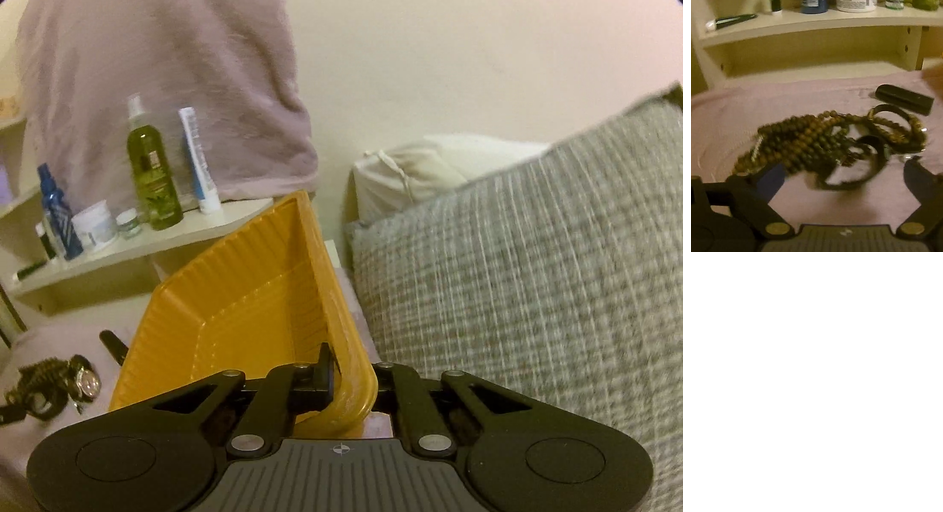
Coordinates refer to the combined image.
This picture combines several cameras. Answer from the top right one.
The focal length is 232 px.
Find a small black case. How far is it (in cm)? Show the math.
Pixel: (904, 98)
Edge pixels: (876, 88), (931, 107)
Apparent size = sqrt((931 - 876)^2 + (107 - 88)^2) = 58 px
Real size: about 7.3 cm
Depth = focal length * real size / apparent size = 232 * 7.3 / 58 = 29.2 cm
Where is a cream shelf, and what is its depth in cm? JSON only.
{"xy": [845, 22], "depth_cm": 29.0}
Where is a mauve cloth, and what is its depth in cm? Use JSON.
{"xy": [728, 121], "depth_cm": 25.8}
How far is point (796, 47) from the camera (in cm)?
38.8
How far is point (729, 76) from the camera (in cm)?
35.7
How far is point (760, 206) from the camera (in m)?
0.07
